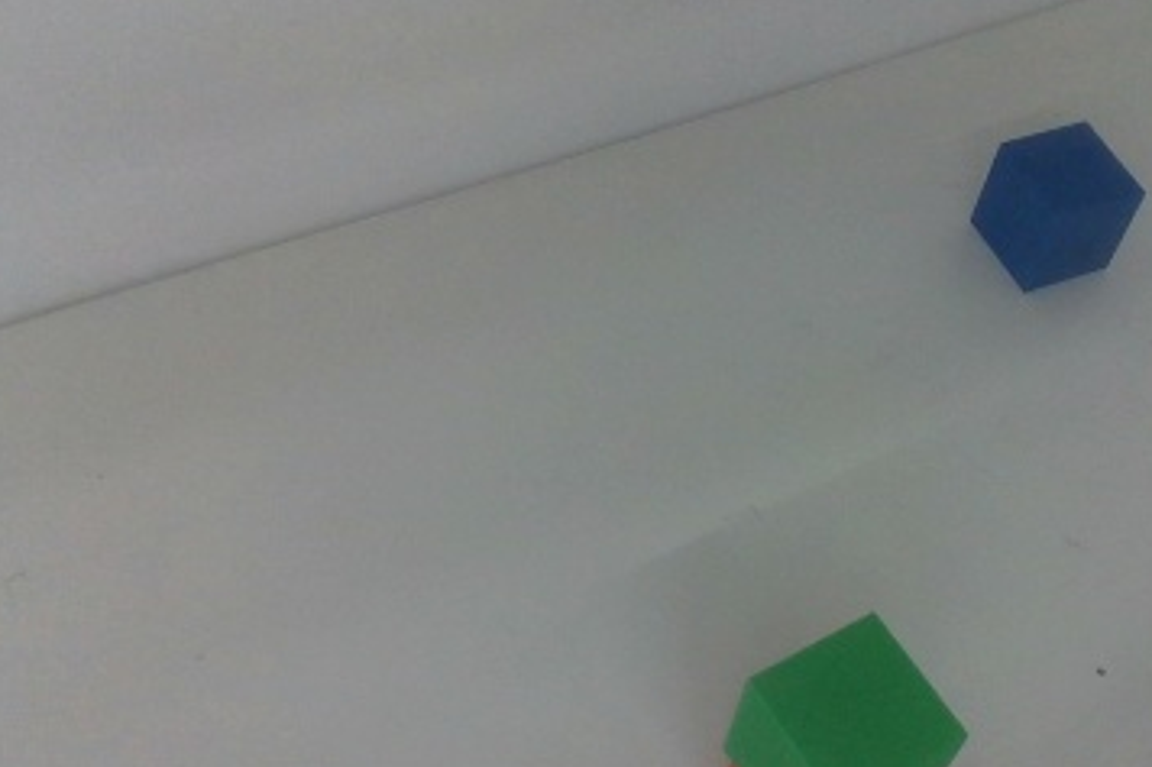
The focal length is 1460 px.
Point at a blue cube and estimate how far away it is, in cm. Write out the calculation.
Location: (1059, 199)
Edge pixels: (1004, 144), (1105, 266)
Size in the image = √((1105 - 1004)² + (266 - 144)²) = 158 px
Real size ≈ 7.9 cm
Depth = focal length · real size / size in the image = 1460 · 7.9 / 158 = 73.0 cm
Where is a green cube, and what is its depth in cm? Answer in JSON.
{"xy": [842, 739], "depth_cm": 42.2}
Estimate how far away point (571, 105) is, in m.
0.67
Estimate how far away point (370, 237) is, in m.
0.69
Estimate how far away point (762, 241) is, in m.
0.71
